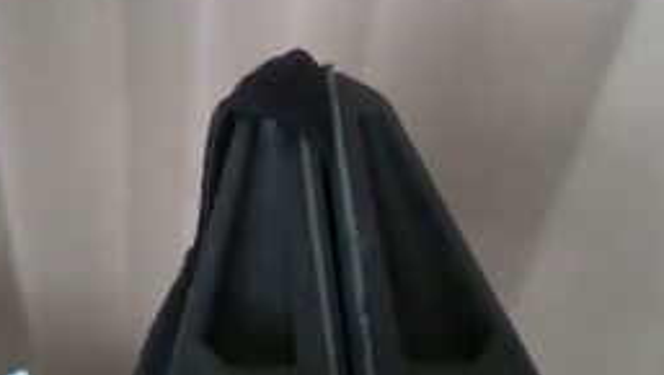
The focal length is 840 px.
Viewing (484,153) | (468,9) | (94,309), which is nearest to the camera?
(468,9)

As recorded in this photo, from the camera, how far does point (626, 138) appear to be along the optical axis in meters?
0.715

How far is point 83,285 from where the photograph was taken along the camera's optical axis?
113.2 centimetres

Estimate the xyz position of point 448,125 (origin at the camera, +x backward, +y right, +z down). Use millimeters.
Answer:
(-758, 103, -56)

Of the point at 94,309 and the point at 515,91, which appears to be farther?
the point at 94,309

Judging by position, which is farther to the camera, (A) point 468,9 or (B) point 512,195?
(B) point 512,195

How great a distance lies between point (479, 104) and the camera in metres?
0.736

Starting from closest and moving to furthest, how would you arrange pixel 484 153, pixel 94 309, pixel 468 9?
pixel 468 9, pixel 484 153, pixel 94 309

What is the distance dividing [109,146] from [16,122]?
113mm

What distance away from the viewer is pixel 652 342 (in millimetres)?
870

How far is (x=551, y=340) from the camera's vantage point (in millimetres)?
918

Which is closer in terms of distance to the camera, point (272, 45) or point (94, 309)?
point (272, 45)

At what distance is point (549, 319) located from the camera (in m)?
0.897

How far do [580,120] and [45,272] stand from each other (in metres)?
0.701

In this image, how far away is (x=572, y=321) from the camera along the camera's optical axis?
88.8 cm

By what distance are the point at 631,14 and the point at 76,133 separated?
61.0 cm

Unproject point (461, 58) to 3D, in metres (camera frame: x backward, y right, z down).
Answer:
(-0.705, 0.107, -0.108)

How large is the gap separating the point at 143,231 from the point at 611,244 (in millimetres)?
531

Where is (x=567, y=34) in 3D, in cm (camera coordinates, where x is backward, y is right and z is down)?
(-66.7, 18.2, -11.9)

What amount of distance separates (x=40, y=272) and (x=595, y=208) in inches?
27.01

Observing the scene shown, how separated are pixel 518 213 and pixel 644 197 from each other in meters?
0.112

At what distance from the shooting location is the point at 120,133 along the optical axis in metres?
0.956

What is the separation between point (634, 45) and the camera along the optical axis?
0.655 meters
